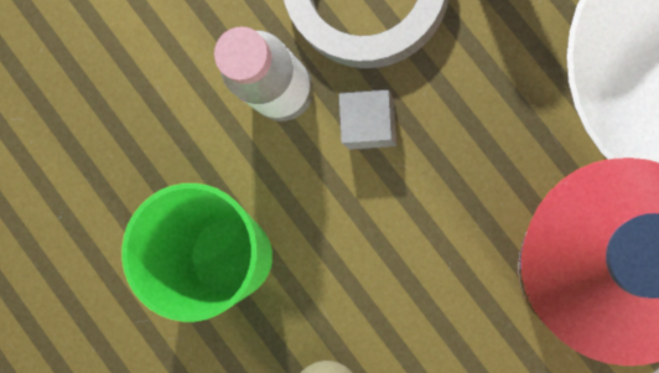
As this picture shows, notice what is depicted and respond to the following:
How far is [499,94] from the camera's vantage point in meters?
0.688

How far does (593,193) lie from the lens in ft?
1.381

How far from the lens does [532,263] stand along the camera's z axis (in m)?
0.440

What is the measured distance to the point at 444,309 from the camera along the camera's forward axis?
68.1cm

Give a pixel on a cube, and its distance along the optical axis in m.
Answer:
(367, 119), 0.669 m

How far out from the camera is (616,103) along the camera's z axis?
2.168 ft

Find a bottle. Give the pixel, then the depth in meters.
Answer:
(627, 262), 0.364 meters

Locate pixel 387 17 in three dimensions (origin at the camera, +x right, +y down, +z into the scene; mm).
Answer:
(38, -111, 705)

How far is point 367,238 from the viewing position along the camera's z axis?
27.32 inches

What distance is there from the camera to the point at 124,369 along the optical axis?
713mm

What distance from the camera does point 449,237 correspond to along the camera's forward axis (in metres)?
0.685

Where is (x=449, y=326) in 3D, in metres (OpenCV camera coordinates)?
(0.077, 0.090, 0.680)
